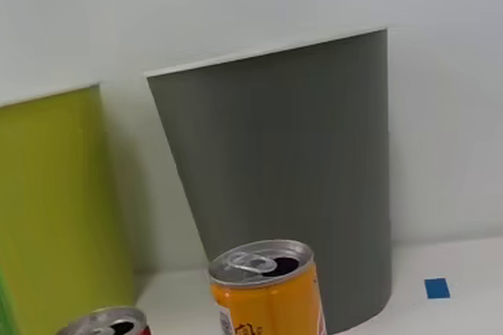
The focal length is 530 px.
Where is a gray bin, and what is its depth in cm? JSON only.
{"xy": [312, 144], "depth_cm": 37.9}
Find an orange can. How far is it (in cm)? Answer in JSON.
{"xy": [271, 316], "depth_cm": 24.2}
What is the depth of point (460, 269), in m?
0.504
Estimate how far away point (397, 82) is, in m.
0.530
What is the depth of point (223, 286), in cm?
24.8
